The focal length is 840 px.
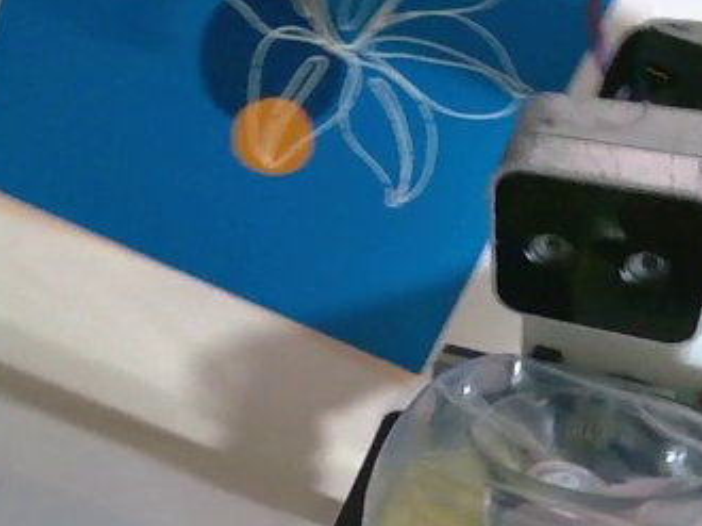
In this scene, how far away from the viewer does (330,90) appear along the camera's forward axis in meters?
0.634

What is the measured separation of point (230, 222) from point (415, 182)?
0.490 feet

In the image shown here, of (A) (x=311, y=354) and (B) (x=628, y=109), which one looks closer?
(B) (x=628, y=109)

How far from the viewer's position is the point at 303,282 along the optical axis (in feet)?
2.229

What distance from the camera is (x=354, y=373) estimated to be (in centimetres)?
70.2

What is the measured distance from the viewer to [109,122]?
2.128 ft

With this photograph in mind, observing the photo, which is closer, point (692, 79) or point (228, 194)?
point (692, 79)

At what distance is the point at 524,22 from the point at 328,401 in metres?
0.340

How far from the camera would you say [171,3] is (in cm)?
62.1

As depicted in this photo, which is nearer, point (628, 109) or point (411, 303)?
point (628, 109)

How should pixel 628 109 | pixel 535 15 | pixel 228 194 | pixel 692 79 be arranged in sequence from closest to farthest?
pixel 628 109, pixel 692 79, pixel 535 15, pixel 228 194

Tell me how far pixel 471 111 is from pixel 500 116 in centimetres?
2.3

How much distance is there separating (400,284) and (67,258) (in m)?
0.273

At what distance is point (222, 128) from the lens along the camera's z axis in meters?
0.646

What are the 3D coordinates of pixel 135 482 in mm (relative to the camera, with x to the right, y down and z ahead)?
(-162, 165, 621)

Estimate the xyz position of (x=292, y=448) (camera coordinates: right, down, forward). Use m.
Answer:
(-0.051, 0.162, 0.726)

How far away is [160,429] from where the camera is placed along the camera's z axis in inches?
28.53

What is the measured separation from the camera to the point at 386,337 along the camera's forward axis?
69.0cm

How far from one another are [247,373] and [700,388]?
548 millimetres

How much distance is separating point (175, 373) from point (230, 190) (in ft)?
0.551

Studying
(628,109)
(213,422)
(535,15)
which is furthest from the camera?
(213,422)

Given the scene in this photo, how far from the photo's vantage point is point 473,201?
2.143ft

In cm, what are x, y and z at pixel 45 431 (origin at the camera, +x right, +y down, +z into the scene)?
(-23.2, 12.8, 62.9)
